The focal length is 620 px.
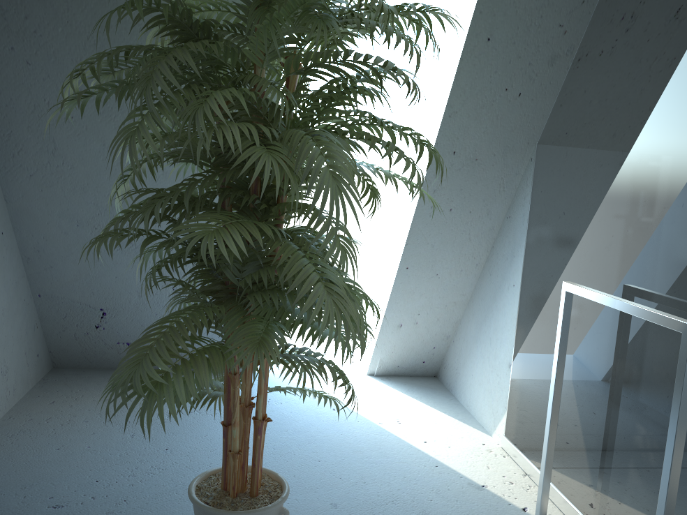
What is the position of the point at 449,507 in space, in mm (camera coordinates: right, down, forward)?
(386, 908, 2239)

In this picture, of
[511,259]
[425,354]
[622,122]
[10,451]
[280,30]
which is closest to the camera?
[280,30]

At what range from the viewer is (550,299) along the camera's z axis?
96.3 inches

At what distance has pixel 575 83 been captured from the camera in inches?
92.5

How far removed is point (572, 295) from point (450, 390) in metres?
1.59

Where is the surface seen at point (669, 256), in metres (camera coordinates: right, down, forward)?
(0.94, 0.00, 1.77)

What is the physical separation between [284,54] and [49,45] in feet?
3.61

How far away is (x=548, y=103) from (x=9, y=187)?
2.26m

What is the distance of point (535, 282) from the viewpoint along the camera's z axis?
8.46 ft

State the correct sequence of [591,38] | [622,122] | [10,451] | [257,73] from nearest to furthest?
[257,73], [622,122], [591,38], [10,451]

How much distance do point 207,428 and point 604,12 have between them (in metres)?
2.32

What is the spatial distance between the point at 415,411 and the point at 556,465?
0.96 m

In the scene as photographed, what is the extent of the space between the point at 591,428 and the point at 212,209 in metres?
1.48

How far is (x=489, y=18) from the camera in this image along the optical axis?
225cm

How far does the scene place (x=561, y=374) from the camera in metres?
2.12

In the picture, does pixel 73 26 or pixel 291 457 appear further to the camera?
pixel 291 457

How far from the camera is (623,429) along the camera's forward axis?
1937 mm

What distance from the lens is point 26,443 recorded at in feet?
8.22

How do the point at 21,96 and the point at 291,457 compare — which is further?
the point at 291,457

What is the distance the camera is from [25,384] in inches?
119

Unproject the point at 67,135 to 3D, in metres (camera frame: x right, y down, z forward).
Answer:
(-1.09, -0.48, 2.45)

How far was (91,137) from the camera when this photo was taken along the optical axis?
8.07 ft

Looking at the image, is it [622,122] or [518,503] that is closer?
[622,122]
